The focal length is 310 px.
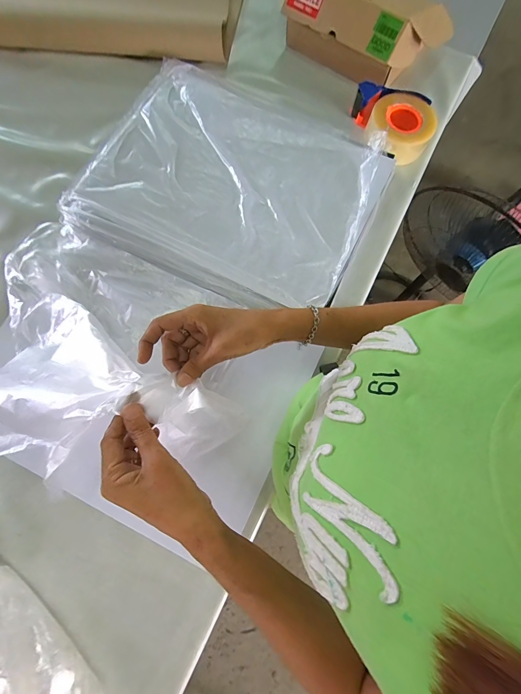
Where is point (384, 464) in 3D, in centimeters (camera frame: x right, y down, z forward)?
(8.3, 7.8, 20.8)

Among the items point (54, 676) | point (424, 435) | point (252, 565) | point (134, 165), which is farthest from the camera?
point (134, 165)

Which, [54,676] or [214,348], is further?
[54,676]

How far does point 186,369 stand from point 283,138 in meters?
0.554

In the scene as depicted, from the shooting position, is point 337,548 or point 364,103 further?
point 364,103

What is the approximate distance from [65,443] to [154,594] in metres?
0.309

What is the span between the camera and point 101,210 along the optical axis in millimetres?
562

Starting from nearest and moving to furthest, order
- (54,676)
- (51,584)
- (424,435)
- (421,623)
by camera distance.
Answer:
(421,623) < (424,435) < (54,676) < (51,584)

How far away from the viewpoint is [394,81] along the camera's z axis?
27.06 inches

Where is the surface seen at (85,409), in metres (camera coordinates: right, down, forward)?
(-0.162, 0.058, 0.291)

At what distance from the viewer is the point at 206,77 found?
0.666 meters

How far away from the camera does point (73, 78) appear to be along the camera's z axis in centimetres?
72.1

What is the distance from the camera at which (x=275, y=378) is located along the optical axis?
0.510 metres

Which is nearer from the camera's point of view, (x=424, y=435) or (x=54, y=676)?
(x=424, y=435)

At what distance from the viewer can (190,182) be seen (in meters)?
0.602

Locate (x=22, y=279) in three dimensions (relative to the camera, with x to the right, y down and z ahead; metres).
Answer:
(-0.390, -0.110, 0.513)

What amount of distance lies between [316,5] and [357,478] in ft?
2.991

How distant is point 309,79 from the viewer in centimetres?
73.5

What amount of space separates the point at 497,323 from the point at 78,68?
0.994 meters

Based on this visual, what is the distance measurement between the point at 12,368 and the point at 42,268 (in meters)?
0.229

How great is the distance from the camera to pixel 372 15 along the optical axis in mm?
623

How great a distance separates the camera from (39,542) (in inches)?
18.06

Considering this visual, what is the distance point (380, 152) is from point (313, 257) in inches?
10.20
